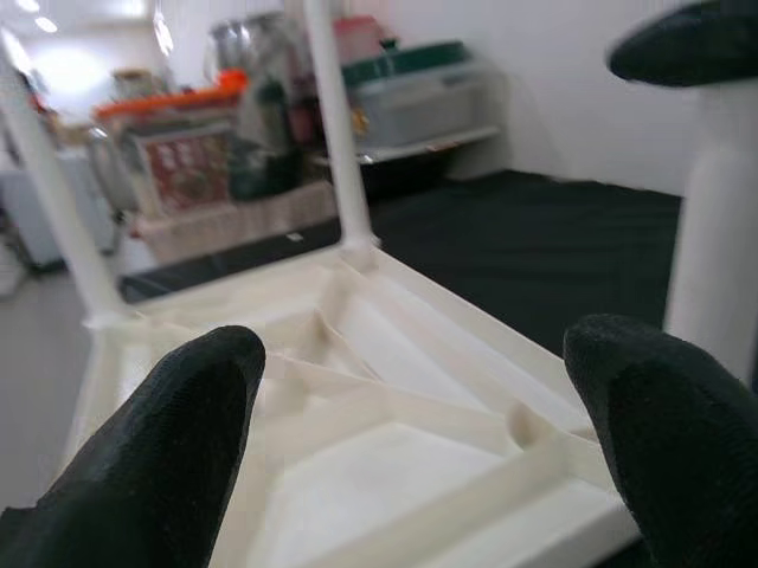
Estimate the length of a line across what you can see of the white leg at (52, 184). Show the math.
Real size ≈ 3.0 cm
Edges: (37, 192), (65, 179)
Size in the image = √((65 - 37)² + (192 - 179)²) = 31 px
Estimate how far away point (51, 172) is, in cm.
49.5
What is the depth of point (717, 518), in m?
0.063
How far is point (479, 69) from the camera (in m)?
0.972
